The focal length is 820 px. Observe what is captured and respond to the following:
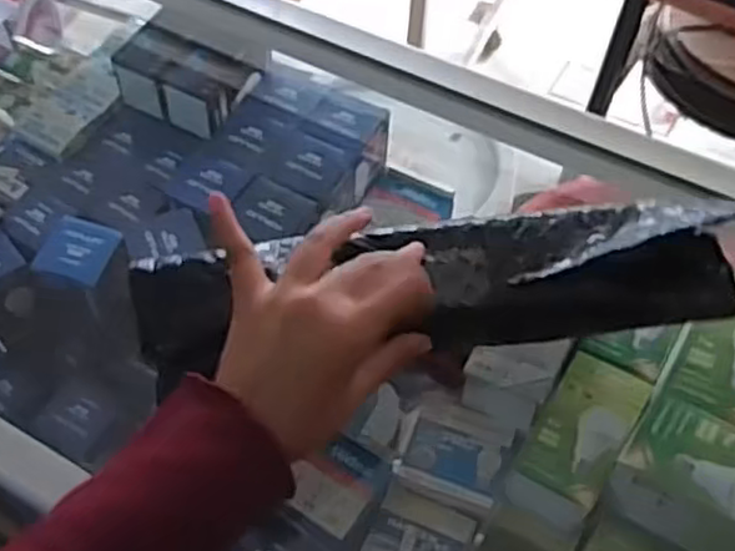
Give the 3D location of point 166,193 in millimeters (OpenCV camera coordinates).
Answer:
(-150, -58, 611)

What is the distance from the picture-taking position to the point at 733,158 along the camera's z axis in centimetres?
213.3

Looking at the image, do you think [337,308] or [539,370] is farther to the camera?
[539,370]

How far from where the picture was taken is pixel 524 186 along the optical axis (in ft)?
3.289

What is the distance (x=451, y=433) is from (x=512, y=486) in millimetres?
53

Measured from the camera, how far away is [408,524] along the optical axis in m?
0.525

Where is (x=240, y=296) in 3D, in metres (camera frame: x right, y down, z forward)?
(-0.062, 0.011, 0.394)

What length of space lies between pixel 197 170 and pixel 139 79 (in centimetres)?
9.2

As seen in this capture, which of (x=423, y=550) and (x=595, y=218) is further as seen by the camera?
(x=423, y=550)

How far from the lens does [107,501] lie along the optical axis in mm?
346

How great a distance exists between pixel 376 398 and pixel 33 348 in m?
0.288

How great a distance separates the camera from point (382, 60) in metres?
0.614

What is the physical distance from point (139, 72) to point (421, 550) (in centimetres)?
40.7

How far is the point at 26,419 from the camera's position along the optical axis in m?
0.579

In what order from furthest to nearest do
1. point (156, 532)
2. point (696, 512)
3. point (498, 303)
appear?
point (696, 512) > point (498, 303) > point (156, 532)

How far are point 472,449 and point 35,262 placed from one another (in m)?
0.330

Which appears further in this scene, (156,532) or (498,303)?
(498,303)

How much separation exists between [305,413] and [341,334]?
0.040 m

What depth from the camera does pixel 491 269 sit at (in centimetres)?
42.6

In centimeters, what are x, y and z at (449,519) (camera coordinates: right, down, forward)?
(5.3, 16.1, 52.8)

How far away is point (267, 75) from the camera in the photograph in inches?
26.12

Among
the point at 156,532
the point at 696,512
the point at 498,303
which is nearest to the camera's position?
the point at 156,532

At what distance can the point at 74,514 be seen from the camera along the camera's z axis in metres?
0.346
